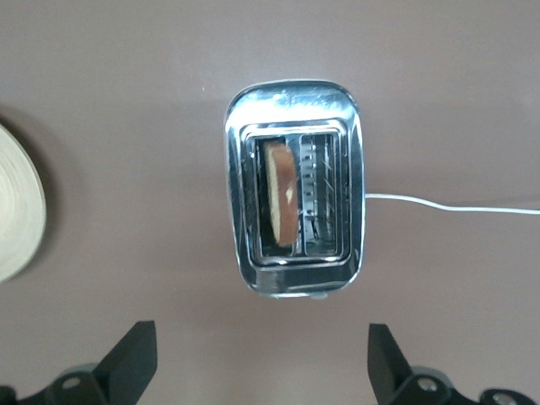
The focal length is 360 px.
estimated depth of the toaster at pixel (x=293, y=189): 35.0 cm
Wrist image vertical direction from the gripper's centerline for the toaster at pixel (x=293, y=189): up
the toaster at pixel (x=293, y=189) left/right from fingers: 1.6 cm right
